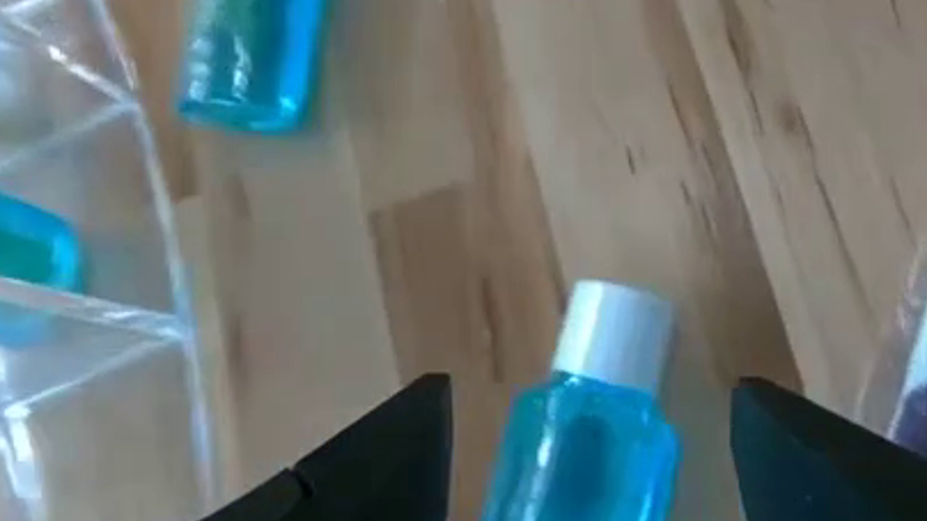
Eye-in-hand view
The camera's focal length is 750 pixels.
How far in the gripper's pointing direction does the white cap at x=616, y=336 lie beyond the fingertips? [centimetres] 4.4 cm
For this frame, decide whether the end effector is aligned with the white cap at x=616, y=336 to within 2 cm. Yes
